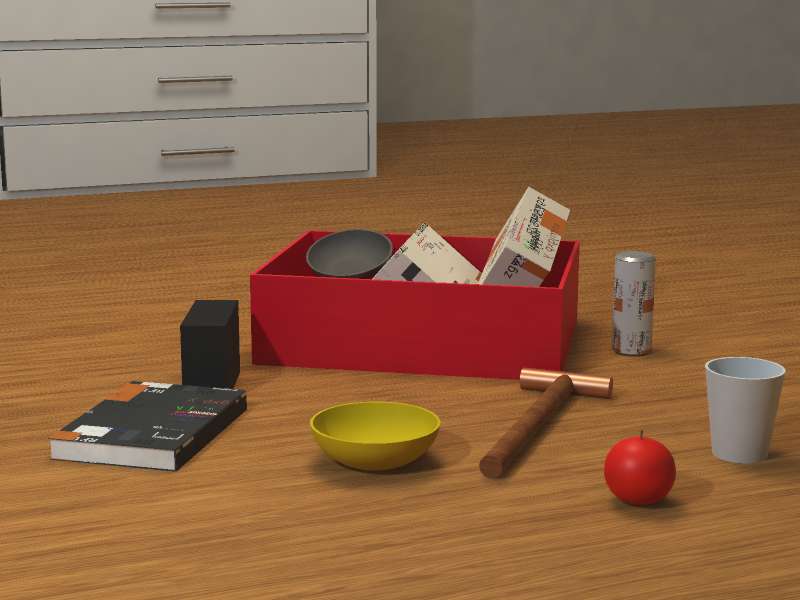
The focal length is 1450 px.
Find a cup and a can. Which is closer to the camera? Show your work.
Cup: at (742, 406), depth ≈ 151.0 cm
Can: at (633, 303), depth ≈ 190.3 cm
Depths: 151.0 < 190.3
Answer: cup
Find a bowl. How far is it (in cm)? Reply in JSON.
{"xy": [350, 254], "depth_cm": 205.4}
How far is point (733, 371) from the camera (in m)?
1.576
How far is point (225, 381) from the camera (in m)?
1.723
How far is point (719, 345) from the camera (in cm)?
197.9
